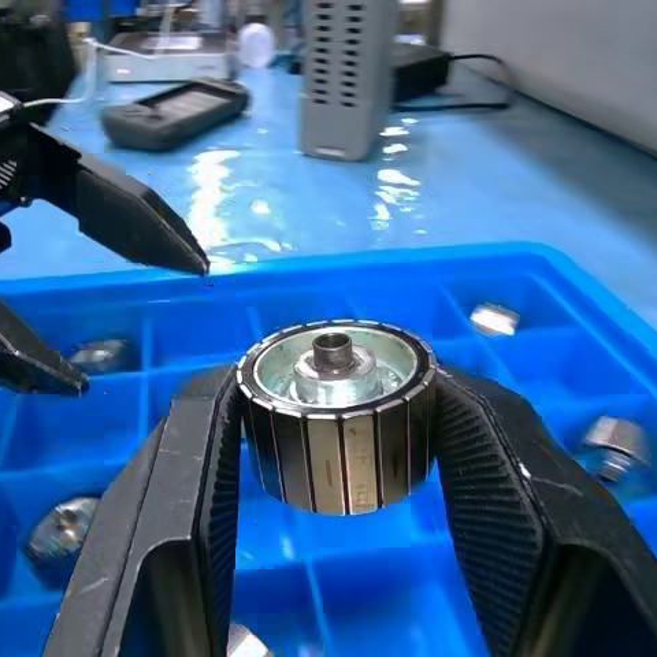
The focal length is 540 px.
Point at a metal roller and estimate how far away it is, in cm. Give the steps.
Location: (338, 409)
Opposite edges: (248, 418), (430, 418)
Span in pixels = 430 − 248 = 182 px
Real span ≈ 2.9 cm
Distance from the camera = focal length × real span / span in pixels = 540 × 2.9 / 182 = 8.6 cm
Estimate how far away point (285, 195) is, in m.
0.496
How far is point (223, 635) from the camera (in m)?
0.067
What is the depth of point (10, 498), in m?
0.200
